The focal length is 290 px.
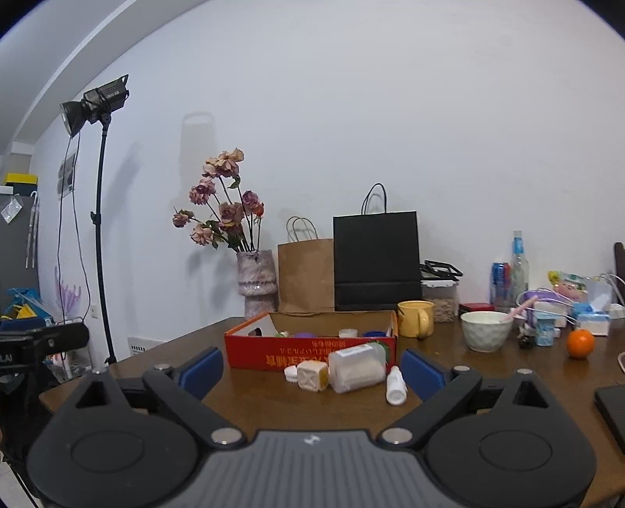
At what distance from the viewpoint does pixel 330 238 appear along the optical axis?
975mm

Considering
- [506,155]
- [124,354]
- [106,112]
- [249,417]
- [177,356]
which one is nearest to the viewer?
[249,417]

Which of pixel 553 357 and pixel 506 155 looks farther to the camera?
pixel 506 155

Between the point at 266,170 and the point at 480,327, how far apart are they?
0.883 metres

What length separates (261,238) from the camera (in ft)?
3.468

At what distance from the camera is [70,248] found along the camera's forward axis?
1547 millimetres

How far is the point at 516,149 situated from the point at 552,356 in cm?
71.4

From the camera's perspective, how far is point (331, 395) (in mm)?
429

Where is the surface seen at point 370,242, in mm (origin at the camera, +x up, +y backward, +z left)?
(116, -832, -165)

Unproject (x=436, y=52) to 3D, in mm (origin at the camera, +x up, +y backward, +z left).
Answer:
(866, -769, -466)

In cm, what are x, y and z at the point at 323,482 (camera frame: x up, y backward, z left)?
(-3.6, -4.3, -0.2)

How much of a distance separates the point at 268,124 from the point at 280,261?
544mm

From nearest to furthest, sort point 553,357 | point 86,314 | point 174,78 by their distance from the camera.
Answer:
point 553,357 → point 174,78 → point 86,314

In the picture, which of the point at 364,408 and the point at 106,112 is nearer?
the point at 364,408

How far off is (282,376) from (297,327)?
254 millimetres

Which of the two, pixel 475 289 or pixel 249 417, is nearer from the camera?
pixel 249 417

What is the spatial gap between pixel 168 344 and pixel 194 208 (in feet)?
2.108

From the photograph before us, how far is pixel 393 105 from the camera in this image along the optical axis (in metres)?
0.854

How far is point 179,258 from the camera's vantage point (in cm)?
119.4

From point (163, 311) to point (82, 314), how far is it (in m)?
0.930

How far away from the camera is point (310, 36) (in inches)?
35.64

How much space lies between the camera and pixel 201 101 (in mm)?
1088

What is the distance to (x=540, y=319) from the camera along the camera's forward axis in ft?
1.604
